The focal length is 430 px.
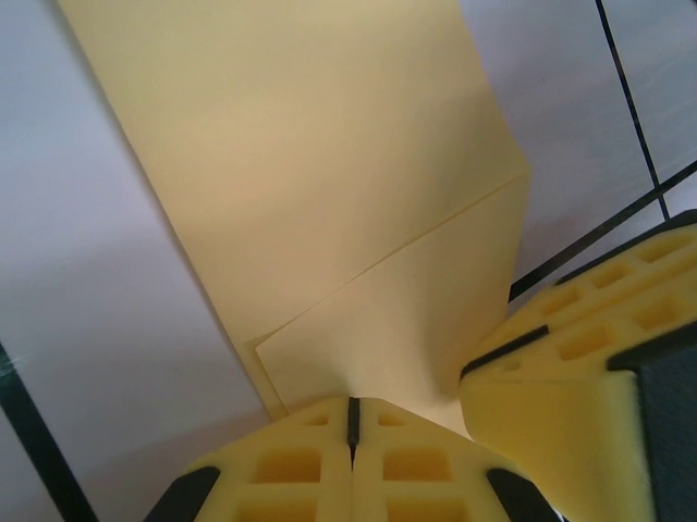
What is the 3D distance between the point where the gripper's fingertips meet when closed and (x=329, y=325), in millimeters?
21

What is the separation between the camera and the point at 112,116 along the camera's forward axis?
80 mm

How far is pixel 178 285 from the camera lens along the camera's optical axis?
83 millimetres

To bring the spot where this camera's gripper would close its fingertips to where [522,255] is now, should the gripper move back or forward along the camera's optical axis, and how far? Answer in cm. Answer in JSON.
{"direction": "forward", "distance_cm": 3.3}

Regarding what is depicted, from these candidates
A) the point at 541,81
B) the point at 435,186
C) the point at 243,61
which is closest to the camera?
the point at 243,61

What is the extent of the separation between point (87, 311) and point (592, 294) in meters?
0.100

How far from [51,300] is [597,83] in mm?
173

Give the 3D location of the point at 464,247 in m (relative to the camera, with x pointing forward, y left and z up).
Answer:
(0.116, -0.032, 0.004)

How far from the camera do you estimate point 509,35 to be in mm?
131

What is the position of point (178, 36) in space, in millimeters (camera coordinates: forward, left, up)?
(86, 34, 46)

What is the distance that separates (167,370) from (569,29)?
161mm

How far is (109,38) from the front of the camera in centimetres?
8.0

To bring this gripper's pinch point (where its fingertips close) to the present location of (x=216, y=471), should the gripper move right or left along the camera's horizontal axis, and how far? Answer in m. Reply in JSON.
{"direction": "left", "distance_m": 0.021}

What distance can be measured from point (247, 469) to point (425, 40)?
11.0 centimetres

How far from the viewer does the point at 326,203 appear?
0.098 meters

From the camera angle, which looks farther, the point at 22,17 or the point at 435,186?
the point at 435,186

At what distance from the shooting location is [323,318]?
9.6cm

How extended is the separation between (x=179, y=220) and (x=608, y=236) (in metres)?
0.137

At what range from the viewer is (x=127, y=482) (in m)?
0.076

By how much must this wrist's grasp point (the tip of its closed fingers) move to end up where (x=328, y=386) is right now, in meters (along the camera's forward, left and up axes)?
(0.001, 0.005, 0.007)

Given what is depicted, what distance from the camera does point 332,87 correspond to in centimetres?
10.1

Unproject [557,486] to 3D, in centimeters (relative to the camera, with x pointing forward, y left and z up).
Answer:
(7.6, -3.8, -4.0)

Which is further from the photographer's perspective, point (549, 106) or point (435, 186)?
point (549, 106)

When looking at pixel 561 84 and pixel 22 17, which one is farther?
pixel 561 84

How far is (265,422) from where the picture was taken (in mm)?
88

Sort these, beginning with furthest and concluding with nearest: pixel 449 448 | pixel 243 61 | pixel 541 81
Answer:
pixel 541 81, pixel 243 61, pixel 449 448

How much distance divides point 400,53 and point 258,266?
6.7 cm
